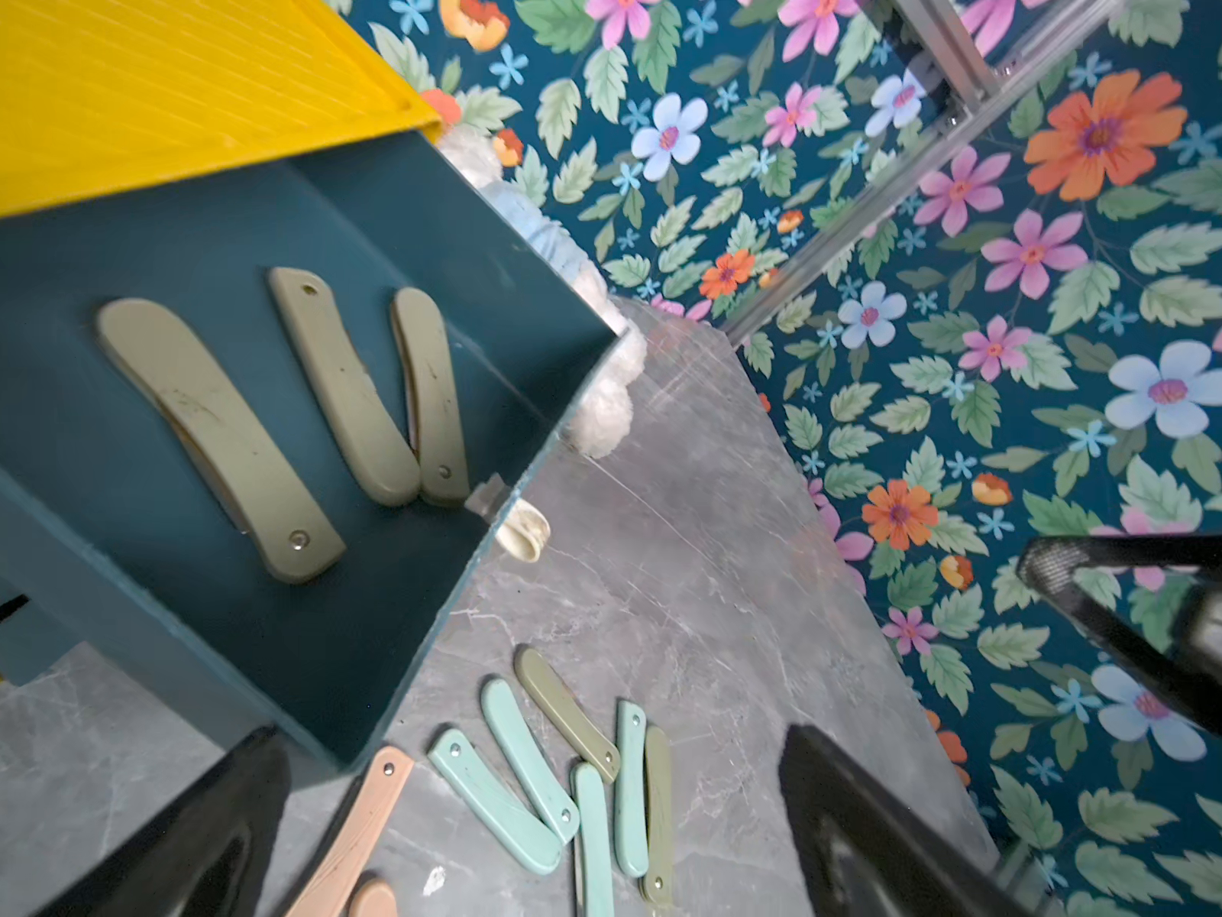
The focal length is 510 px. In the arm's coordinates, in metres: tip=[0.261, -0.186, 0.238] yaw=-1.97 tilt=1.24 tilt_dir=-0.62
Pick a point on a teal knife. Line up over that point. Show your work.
Teal knife: pixel (557, 810)
Spot straight below the gripper: (286, 862)
Gap right in the image ≈ 0.148 m
Gap up in the image ≈ 0.030 m
Image right, in the arm's axes = (cos(yaw), sin(yaw)) = (cos(-1.97), sin(-1.97)) = (-0.389, -0.921)
Image up, in the arm's axes = (-sin(yaw), cos(yaw)) = (0.921, -0.389)
Move = gap right × image right + gap up × image up = 0.148 × (-0.389, -0.921) + 0.030 × (0.921, -0.389) = (-0.030, -0.148) m
New position = tip + move = (0.261, -0.186) + (-0.030, -0.148) = (0.231, -0.334) m
Length of the move = √((-0.030)² + (-0.148)²) = 0.151 m
Lined up before moving (within 0.02 m)? 0.151 ≥ 0.02, so no
